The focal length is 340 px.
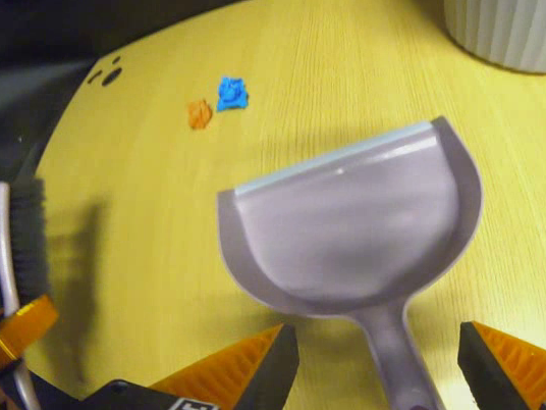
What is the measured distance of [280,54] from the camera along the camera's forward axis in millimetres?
375

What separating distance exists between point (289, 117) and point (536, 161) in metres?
0.240

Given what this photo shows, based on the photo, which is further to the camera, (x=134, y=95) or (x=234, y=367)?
(x=134, y=95)

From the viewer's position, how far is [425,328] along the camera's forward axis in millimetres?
191

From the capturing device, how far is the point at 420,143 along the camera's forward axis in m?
0.236

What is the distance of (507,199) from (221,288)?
24.9cm

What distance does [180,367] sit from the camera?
25.4cm

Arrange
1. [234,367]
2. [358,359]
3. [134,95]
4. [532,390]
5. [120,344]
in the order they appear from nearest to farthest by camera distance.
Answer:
[532,390] → [234,367] → [358,359] → [120,344] → [134,95]

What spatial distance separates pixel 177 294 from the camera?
28.4 centimetres

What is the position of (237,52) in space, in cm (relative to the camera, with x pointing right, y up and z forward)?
(-6.3, 23.4, 40.9)

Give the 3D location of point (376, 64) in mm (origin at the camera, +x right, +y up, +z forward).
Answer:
(105, 176, 315)

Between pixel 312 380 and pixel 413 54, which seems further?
pixel 413 54

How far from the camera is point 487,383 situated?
8.5 cm

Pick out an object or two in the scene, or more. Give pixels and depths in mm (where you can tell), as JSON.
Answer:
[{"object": "lilac dustpan", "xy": [356, 225], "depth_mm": 239}, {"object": "broom", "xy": [6, 244]}]

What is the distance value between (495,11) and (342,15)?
0.770ft

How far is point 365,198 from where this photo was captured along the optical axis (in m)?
0.243

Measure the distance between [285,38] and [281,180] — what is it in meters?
0.260

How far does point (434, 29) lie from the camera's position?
0.312m
